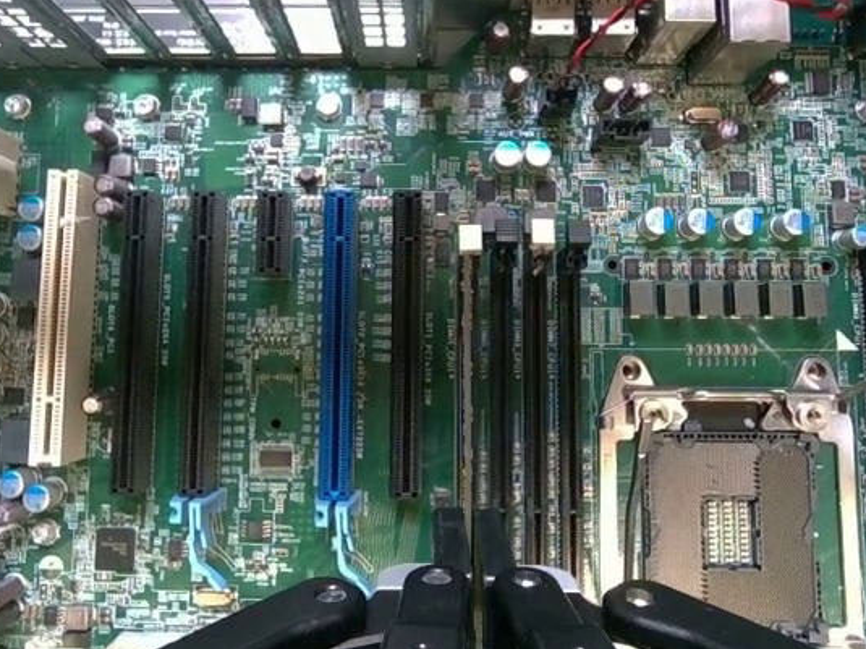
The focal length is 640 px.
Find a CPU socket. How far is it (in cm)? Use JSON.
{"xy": [734, 507], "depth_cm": 18.8}
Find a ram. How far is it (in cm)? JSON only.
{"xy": [466, 379], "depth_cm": 19.3}
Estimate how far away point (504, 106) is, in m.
0.203
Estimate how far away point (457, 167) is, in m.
0.201
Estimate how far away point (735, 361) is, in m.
0.193
